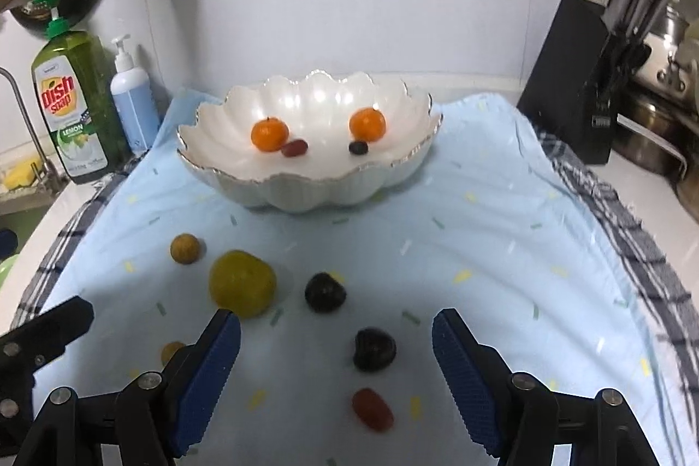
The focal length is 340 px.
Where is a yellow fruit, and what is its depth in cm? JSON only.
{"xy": [241, 290], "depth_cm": 21.0}
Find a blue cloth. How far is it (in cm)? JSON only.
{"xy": [495, 260], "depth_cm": 25.7}
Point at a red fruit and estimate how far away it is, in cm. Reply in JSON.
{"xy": [372, 408], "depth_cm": 16.9}
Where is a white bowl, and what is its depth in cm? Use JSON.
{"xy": [277, 187], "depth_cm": 25.1}
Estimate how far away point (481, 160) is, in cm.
37.6
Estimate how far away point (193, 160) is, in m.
0.303
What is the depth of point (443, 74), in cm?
48.0
